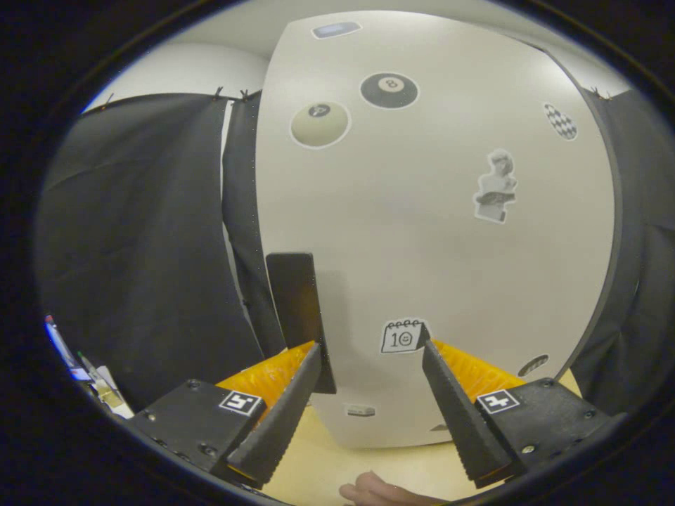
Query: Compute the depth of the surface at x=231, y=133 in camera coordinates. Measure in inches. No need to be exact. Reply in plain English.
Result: Approximately 29 inches.
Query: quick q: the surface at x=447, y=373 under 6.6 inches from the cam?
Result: yes
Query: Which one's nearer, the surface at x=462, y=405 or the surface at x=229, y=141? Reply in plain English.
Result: Closer: the surface at x=462, y=405
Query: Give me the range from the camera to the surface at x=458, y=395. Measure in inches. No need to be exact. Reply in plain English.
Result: The surface at x=458, y=395 sits about 3 inches away.
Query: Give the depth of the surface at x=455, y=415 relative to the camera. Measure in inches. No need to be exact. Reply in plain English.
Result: Looks like 3 inches.
